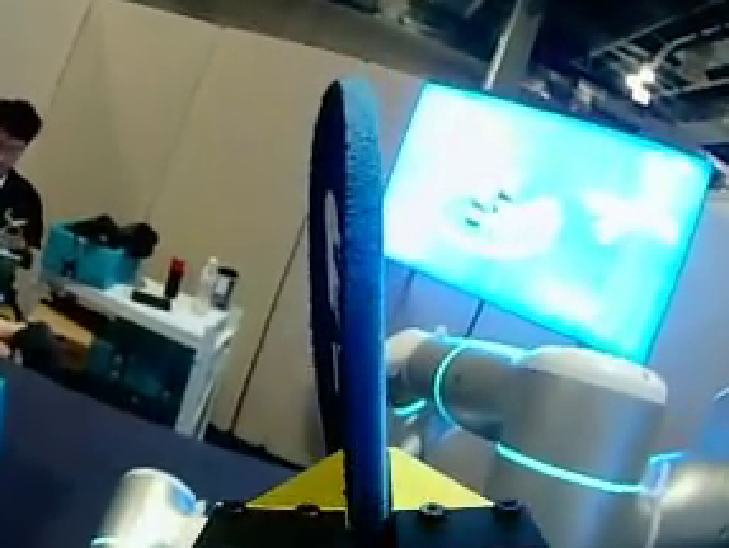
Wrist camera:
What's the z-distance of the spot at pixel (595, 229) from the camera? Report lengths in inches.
59.3 inches.

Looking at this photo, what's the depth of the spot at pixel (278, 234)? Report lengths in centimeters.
230.7 centimeters.

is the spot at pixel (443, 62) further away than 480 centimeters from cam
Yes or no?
Yes.

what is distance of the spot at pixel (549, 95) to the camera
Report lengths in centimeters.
611.2 centimeters.

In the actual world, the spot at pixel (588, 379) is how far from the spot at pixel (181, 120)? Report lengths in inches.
93.3 inches.

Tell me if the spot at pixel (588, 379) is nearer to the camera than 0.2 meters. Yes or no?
No.

